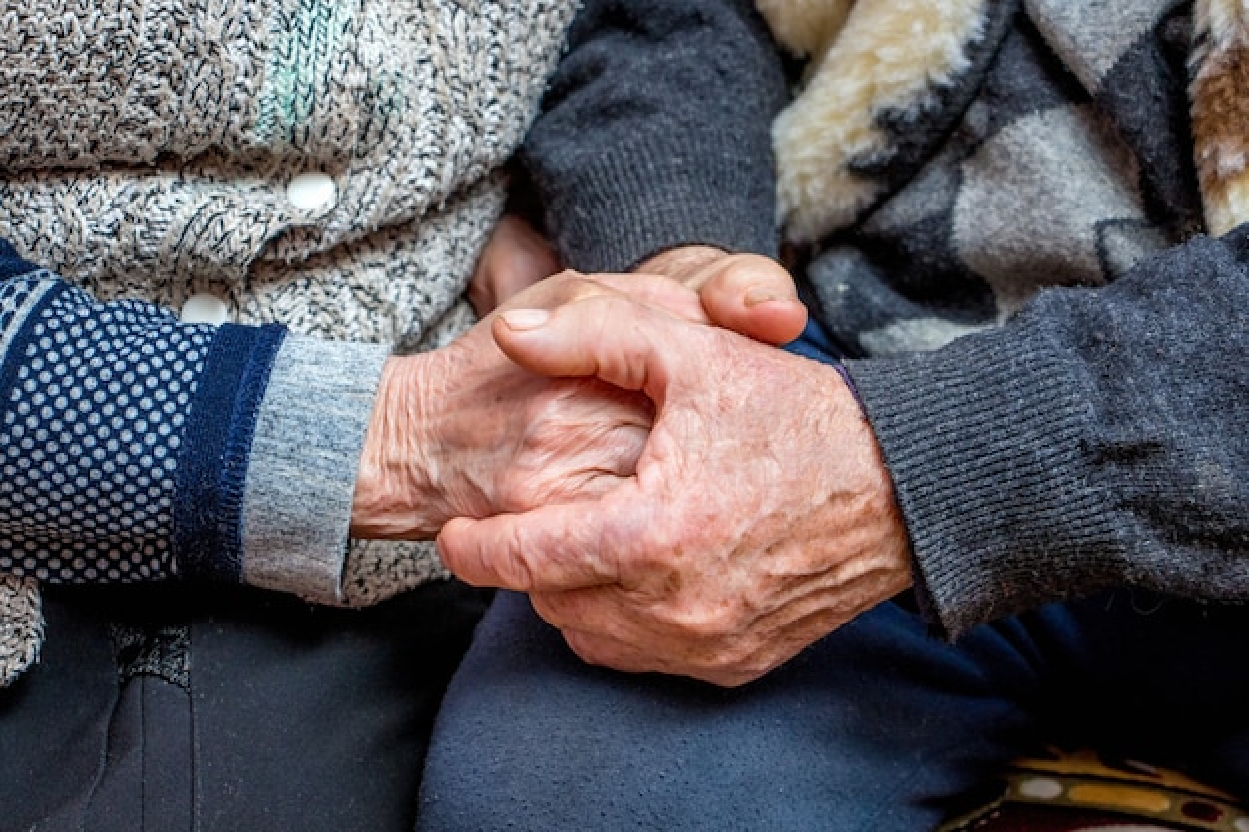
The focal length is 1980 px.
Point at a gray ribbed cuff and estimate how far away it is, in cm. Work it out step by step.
Pixel: (990, 475)
Edge pixels: (946, 348), (1038, 603)
Size in the image = sqrt((1038 - 946)^2 + (603 - 348)^2) = 271 px
Physical size: about 8.8 cm
Depth = focal length * physical size / size in the image = 1980 * 8.8 / 271 = 64.3 cm
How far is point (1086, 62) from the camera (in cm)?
69.7
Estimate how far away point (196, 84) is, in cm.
67.7
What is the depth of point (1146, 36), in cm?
68.7
